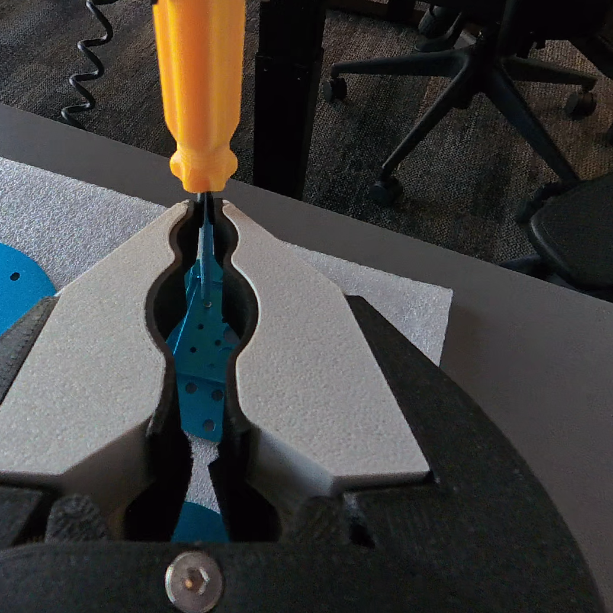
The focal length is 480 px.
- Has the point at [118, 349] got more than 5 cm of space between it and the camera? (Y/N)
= Y
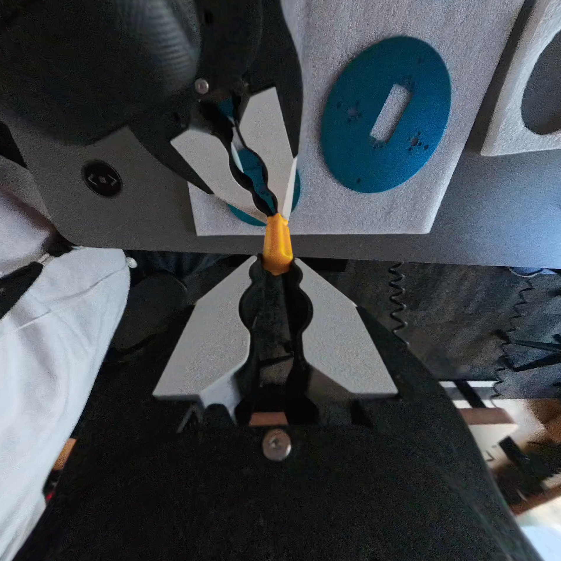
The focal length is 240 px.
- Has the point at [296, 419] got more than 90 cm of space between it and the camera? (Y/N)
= N
